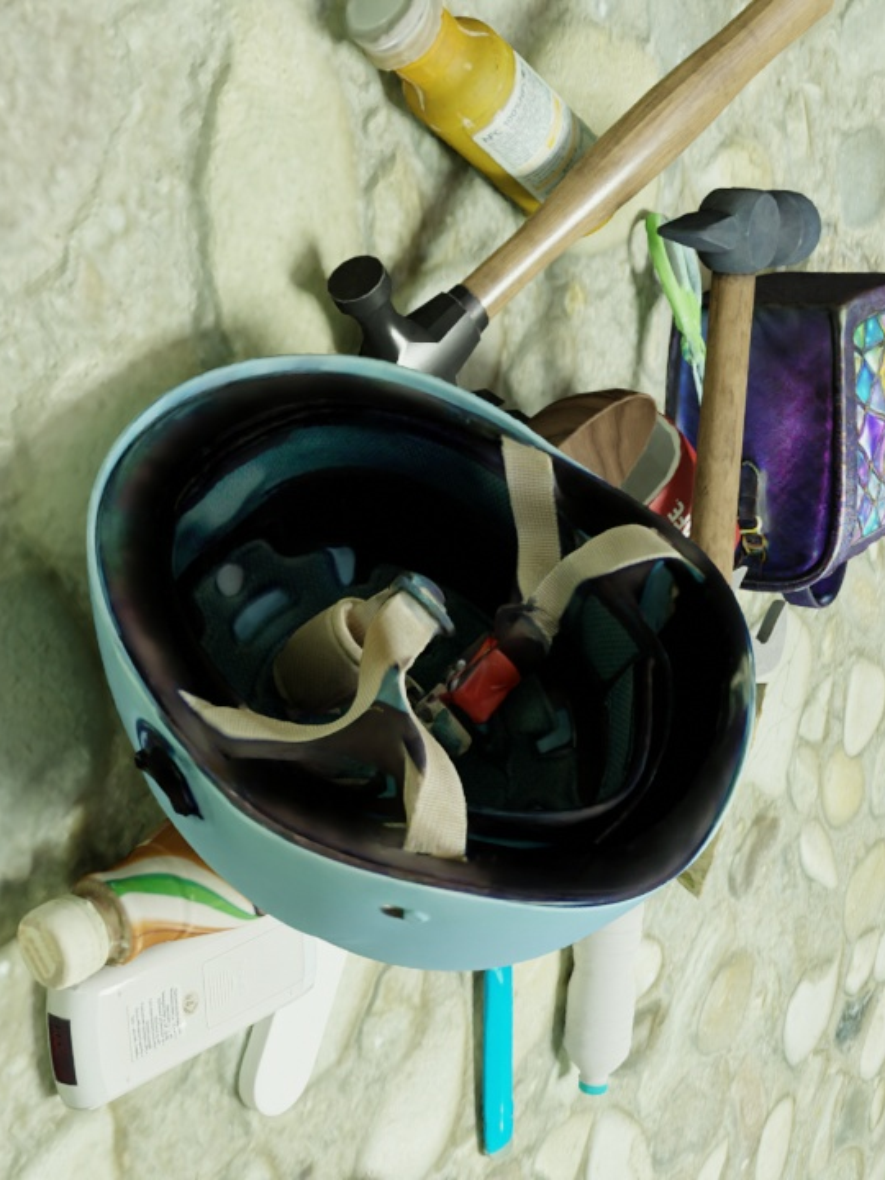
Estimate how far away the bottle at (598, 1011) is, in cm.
97.1
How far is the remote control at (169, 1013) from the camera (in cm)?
65.8
